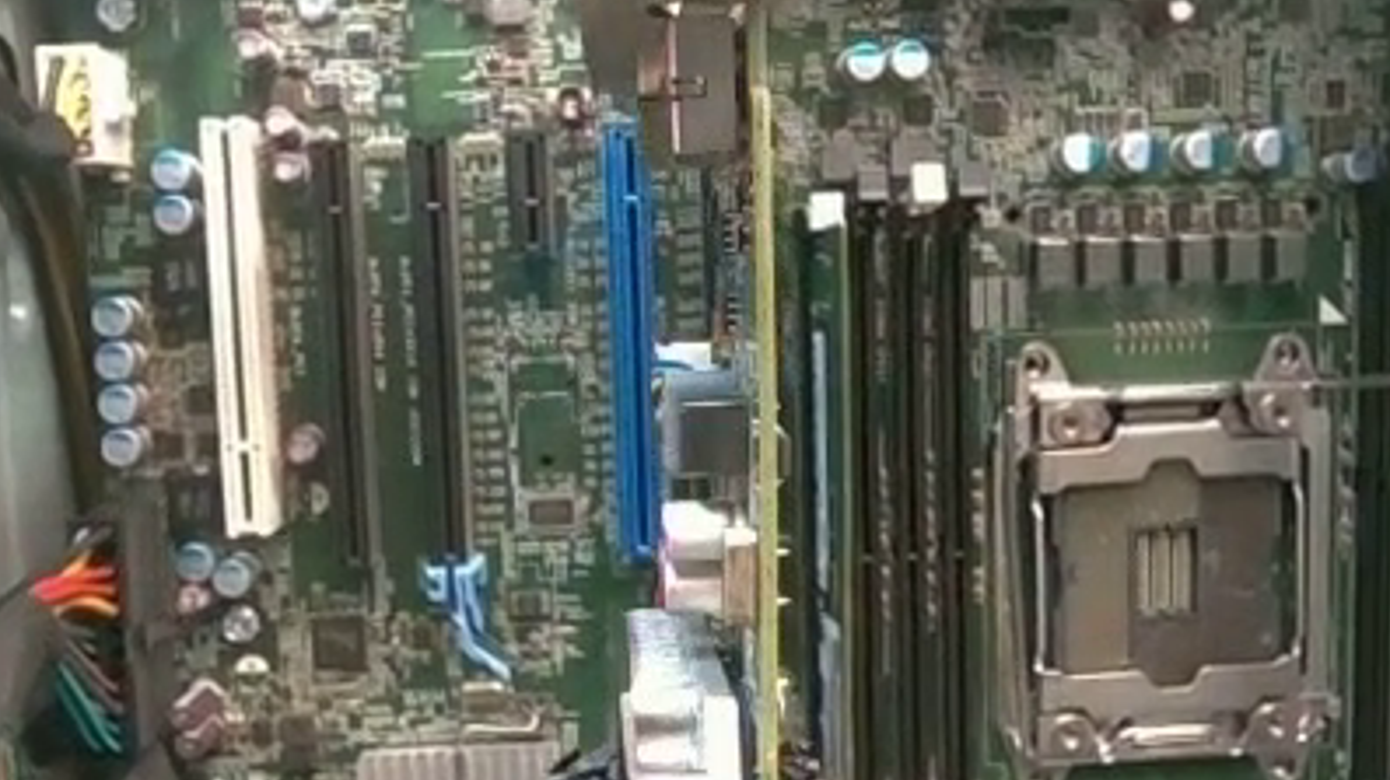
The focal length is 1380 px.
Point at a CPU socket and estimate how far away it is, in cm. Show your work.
Pixel: (1164, 512)
Endpoints: (1157, 386), (1168, 760)
Span in the image = √((1168 - 1157)² + (760 - 386)²) = 374 px
Actual span ≈ 8.4 cm
Depth = focal length · actual span / span in the image = 1380 · 8.4 / 374 = 31.0 cm
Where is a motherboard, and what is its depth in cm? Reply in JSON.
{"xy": [1178, 204], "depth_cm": 29.7}
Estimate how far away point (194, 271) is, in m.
0.29
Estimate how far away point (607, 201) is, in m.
0.29
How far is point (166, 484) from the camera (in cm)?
29.4
